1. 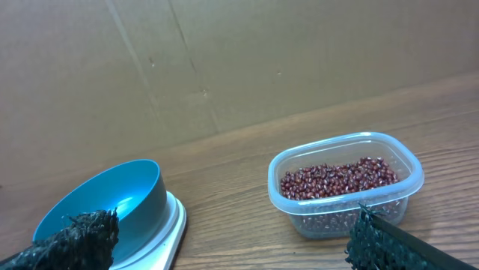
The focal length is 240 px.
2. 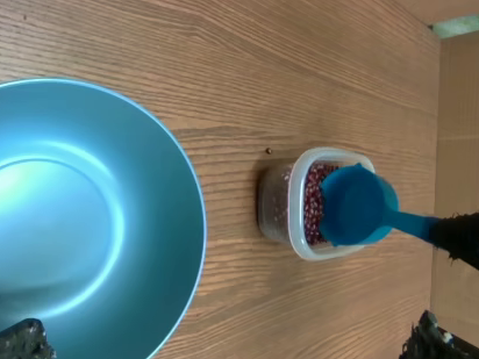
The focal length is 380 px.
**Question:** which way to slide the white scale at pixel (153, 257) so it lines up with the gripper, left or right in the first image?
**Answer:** right

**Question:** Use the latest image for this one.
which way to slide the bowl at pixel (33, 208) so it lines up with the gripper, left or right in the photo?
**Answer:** right

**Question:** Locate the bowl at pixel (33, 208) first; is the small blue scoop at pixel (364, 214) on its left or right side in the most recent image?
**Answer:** right

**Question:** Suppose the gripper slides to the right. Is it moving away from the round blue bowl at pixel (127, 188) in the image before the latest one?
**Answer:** yes

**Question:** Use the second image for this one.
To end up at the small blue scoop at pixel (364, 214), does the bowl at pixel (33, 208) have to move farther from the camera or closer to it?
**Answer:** farther

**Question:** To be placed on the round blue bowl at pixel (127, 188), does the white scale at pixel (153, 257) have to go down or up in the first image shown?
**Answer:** up

